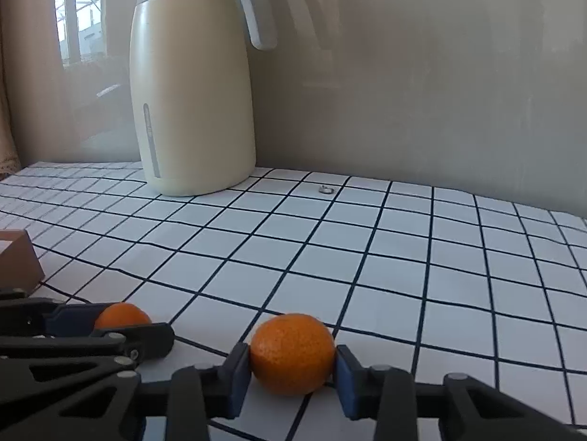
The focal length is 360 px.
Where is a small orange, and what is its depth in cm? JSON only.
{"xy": [291, 348], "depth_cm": 13.3}
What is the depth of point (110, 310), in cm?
16.8
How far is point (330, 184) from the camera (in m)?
0.372
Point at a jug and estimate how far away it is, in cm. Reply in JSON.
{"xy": [188, 58], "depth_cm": 28.3}
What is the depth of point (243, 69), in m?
0.320
